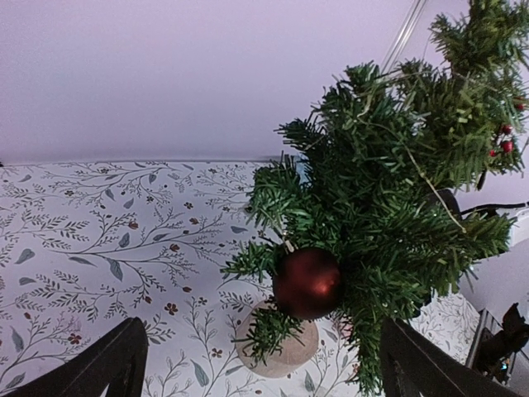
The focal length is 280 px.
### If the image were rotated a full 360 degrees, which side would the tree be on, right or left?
right

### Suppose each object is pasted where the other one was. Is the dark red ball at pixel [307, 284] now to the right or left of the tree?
right

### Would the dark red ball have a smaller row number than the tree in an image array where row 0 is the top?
no

